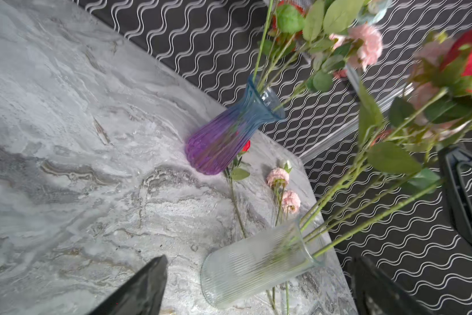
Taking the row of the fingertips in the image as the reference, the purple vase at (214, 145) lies above it.
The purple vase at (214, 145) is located 13 inches from the end effector's fingertips.
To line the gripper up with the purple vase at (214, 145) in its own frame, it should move 4 inches to the left and 3 inches down.
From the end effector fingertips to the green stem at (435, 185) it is 9 inches.
